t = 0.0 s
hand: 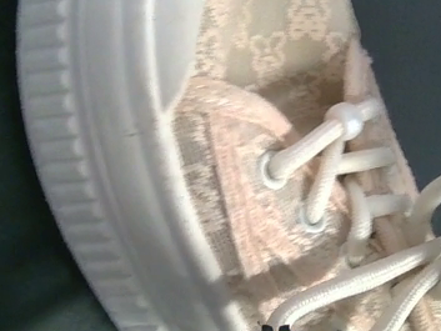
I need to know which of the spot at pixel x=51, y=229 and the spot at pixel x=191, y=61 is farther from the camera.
The more distant is the spot at pixel x=51, y=229.
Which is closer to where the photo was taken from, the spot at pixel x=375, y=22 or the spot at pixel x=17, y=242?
The spot at pixel x=17, y=242 is nearer the lens.
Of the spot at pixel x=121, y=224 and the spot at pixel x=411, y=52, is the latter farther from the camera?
Yes
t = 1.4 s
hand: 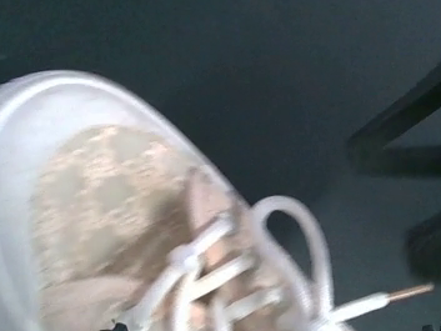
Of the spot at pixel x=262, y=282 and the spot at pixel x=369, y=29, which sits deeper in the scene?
The spot at pixel x=369, y=29 is deeper.
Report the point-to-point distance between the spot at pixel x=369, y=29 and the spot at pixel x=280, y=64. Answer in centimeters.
Roughly 9.3 cm in a straight line.
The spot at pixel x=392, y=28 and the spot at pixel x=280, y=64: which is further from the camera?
The spot at pixel x=392, y=28, I'd say.
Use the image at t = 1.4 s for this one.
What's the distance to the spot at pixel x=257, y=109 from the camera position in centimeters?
Maybe 26.6 cm.
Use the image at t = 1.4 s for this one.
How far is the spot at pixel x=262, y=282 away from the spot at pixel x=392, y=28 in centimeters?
Estimated: 25.5 cm.
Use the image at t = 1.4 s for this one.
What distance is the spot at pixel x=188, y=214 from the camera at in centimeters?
The camera is 18.5 cm from the spot at pixel x=188, y=214.
